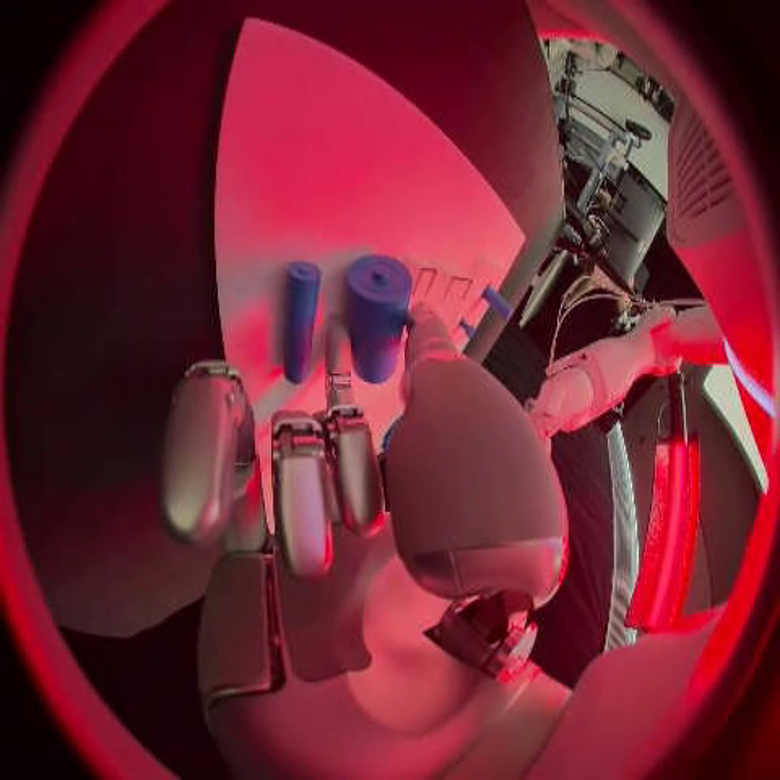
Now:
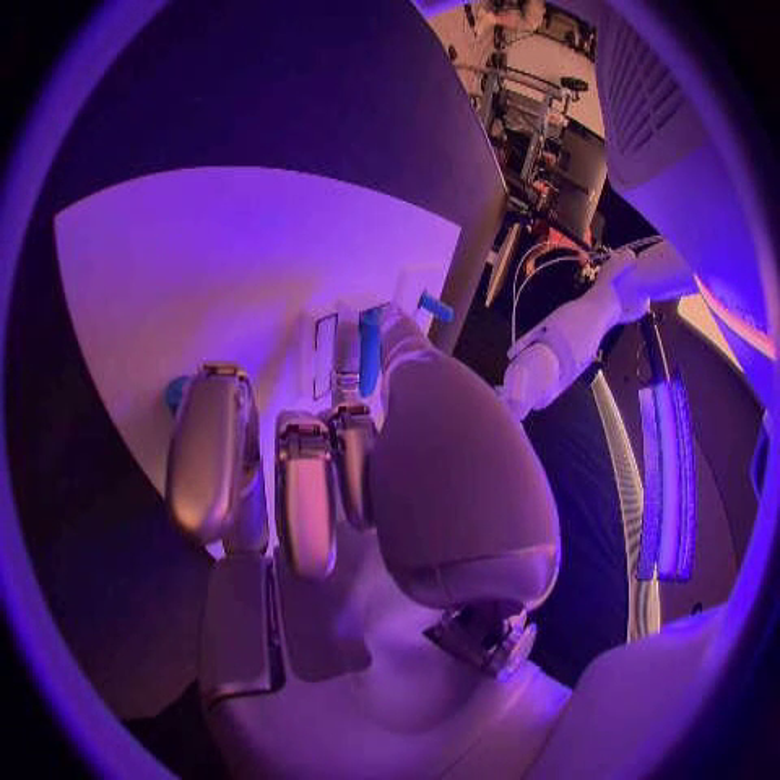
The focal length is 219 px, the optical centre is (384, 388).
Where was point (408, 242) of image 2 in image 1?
[486, 230]
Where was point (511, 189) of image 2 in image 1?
[567, 215]
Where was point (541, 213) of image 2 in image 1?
[593, 248]
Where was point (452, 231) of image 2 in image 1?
[518, 235]
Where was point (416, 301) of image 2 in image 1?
[481, 290]
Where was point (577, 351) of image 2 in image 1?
[611, 387]
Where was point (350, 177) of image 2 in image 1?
[464, 149]
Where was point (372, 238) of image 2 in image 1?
[465, 211]
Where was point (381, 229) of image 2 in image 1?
[472, 207]
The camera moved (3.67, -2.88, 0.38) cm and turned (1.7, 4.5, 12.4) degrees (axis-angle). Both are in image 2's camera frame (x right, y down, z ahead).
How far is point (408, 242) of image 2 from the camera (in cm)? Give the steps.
Match in image 1: (486, 230)
Lens distortion: too large to triangulate
Depth ~ 19.6 cm
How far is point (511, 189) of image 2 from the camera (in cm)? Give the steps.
Match in image 1: (567, 215)
Lens distortion: too large to triangulate
Depth ~ 45.8 cm
